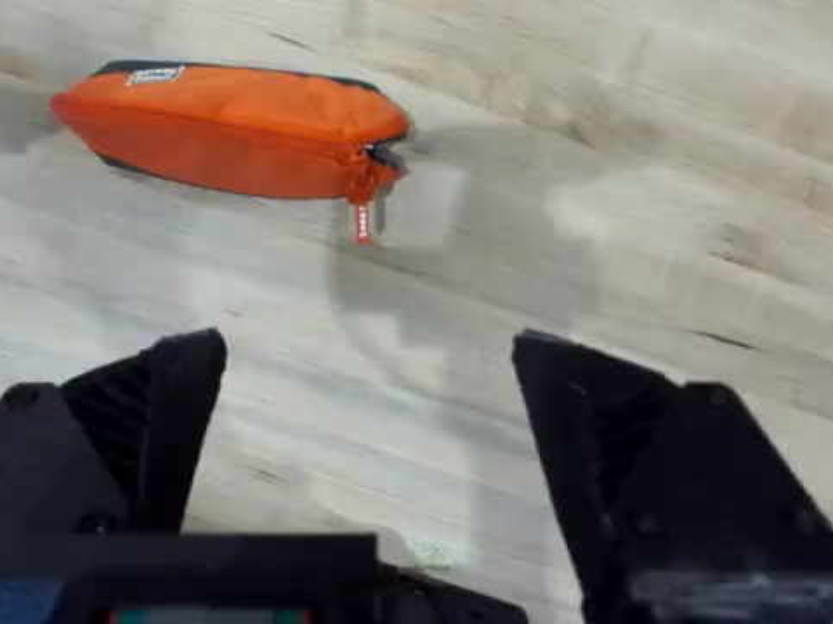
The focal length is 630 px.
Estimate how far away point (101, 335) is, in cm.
51.4
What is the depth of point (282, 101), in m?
0.398
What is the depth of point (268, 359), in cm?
51.3
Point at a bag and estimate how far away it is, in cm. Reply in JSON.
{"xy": [229, 127], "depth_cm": 38.6}
